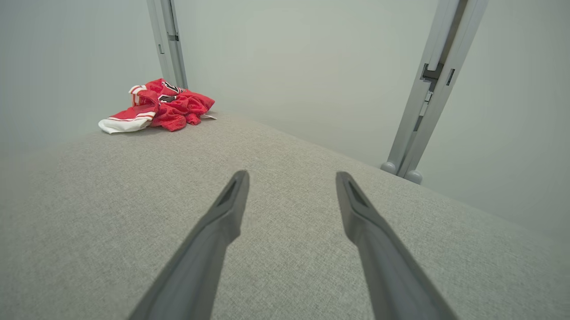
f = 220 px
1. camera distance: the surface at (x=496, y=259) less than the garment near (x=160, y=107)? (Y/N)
Y
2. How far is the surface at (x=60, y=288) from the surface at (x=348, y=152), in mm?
661 millimeters
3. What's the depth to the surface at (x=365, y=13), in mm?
514 millimeters
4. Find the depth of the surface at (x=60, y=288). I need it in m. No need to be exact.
0.18 meters
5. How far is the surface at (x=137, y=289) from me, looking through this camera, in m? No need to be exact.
0.18 meters
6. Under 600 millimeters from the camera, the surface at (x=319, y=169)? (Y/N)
Y
